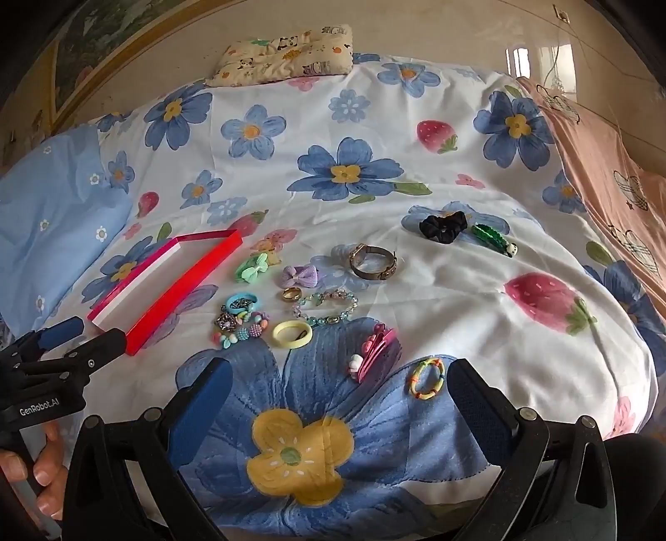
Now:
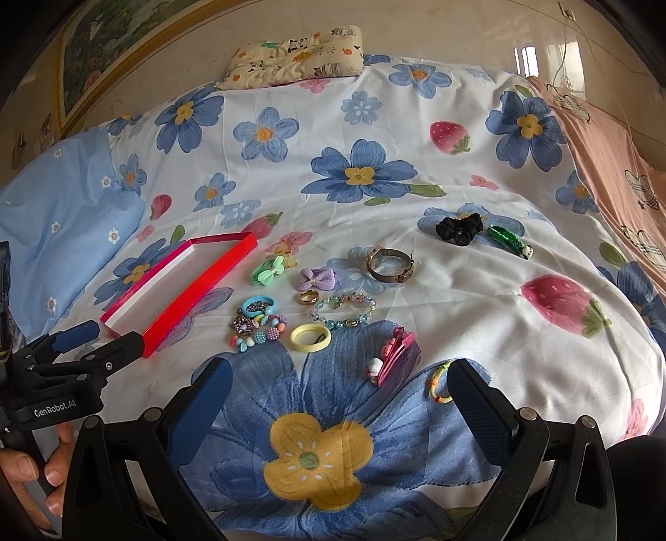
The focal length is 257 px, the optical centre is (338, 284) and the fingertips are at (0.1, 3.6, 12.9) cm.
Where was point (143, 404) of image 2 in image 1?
[128, 402]
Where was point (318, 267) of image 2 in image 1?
[301, 265]
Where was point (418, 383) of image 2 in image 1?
[398, 379]
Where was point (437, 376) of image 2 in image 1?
[418, 372]
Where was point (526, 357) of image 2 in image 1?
[508, 354]
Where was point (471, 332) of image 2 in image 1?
[453, 329]
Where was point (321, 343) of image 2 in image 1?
[302, 339]
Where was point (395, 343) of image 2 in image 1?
[376, 339]
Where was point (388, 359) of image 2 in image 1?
[368, 355]
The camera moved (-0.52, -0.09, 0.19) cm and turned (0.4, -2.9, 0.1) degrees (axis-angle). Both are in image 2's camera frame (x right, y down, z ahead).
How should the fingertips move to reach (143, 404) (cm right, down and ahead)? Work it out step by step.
Same point in image 1: (128, 402)
Lens distortion: too large to triangulate
Estimated depth ≈ 17.6 cm
Right of the camera ≈ -19.1 cm
Down from the camera ≈ 11.7 cm
Offset = (right, down, depth) − fingertips = (-19.1, 11.7, 17.6) − (0.1, 3.6, 12.9) = (-19.2, 8.1, 4.7) cm
If I closed now, would that point be between the fingertips? no
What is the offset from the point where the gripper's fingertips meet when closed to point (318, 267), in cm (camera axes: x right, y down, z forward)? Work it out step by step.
Same point in image 1: (301, 265)
Lens distortion: small
Without the rotation = (301, 265) rotated by (-0.4, 2.9, -0.1) degrees = (314, 267)
Parallax in x = 314 − 318 = -4 px, too small to triangulate
Estimated depth ≈ 34.6 cm
Right of the camera = (x − centre x) × depth / focal length = (318 − 338) × 34.6 / 257 = -2.7 cm
Down from the camera = (y − centre y) × depth / focal length = (267 − 284) × 34.6 / 257 = -2.3 cm
Offset = (right, down, depth) − fingertips = (-2.7, -2.3, 34.6) − (0.1, 3.6, 12.9) = (-2.8, -5.9, 21.7) cm
If I closed now, would that point be between the fingertips? no
